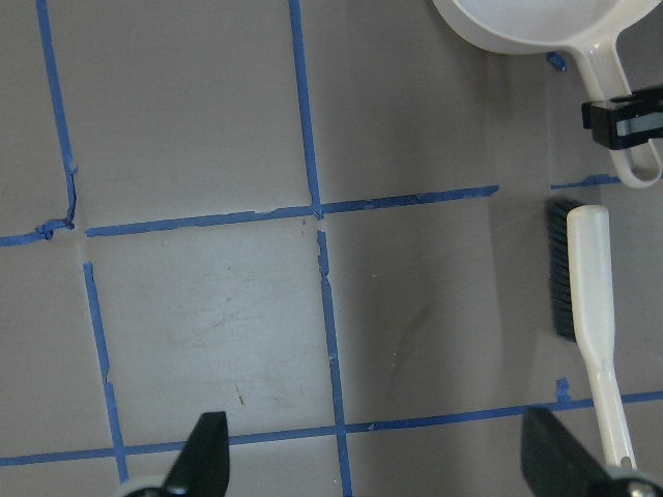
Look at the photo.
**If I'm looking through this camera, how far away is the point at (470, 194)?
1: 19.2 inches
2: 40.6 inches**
1: 19.2 inches

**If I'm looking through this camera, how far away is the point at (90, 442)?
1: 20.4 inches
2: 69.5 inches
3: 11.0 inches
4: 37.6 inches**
1: 20.4 inches

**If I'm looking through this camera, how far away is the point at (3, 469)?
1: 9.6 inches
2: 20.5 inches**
2: 20.5 inches

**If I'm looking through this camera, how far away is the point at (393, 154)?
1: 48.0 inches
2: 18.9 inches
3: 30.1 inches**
2: 18.9 inches

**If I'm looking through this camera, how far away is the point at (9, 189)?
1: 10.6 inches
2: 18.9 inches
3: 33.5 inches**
2: 18.9 inches

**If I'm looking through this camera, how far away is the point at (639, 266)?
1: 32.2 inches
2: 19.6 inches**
2: 19.6 inches

